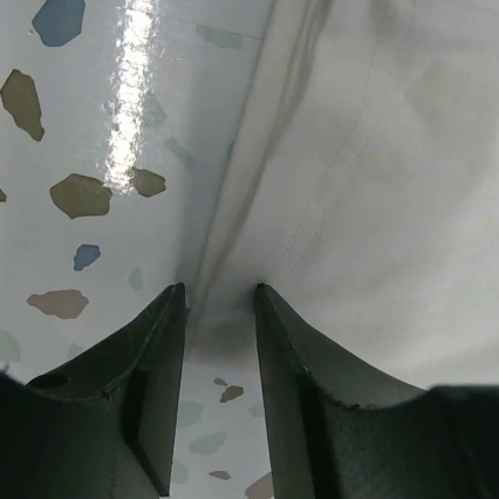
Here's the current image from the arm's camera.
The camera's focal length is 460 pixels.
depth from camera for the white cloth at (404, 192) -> ~0.137 m
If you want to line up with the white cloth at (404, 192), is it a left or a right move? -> Right
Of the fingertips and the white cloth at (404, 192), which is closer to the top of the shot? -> The white cloth at (404, 192)
